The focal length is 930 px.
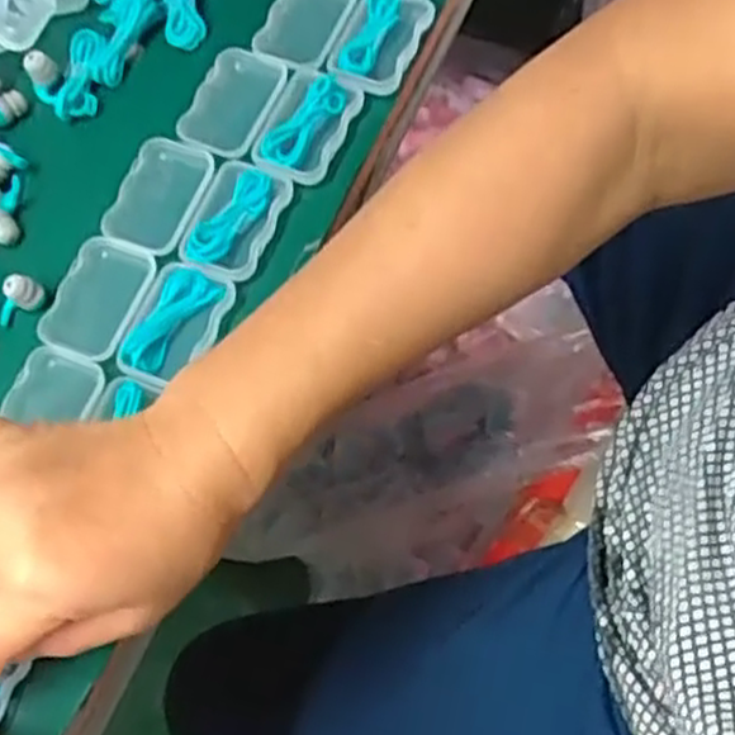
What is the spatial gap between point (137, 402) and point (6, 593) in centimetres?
11.0

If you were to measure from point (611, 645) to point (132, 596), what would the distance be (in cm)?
23.9

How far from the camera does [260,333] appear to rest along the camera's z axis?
336 mm

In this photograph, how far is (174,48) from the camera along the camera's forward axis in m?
0.477

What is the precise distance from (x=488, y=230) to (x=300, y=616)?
0.346 meters

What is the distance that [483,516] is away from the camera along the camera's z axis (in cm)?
91.5

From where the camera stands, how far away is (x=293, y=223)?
0.428 m

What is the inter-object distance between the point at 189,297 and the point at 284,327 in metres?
0.092

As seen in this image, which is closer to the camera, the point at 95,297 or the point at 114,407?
the point at 114,407

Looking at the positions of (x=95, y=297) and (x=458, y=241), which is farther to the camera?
(x=95, y=297)

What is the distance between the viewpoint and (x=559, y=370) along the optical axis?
0.846m

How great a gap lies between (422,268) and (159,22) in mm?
246

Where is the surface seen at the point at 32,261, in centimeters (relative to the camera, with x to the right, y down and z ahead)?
(-15.8, -4.9, 45.0)

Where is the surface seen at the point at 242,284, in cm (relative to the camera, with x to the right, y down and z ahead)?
(-5.5, -3.6, 41.8)

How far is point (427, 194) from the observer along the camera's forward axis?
0.335m

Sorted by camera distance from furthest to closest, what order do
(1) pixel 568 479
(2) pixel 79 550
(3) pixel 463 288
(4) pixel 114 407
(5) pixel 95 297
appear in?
(1) pixel 568 479 > (5) pixel 95 297 > (4) pixel 114 407 > (3) pixel 463 288 > (2) pixel 79 550

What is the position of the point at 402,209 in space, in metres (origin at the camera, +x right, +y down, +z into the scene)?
(0.013, -0.056, 0.338)

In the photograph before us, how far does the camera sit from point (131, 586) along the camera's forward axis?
307 millimetres

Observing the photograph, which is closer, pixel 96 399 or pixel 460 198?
pixel 460 198

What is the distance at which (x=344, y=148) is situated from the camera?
44.1cm

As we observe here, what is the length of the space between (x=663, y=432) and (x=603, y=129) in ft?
0.581

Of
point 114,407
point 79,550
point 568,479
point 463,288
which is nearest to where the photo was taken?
point 79,550

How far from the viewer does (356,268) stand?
0.333m
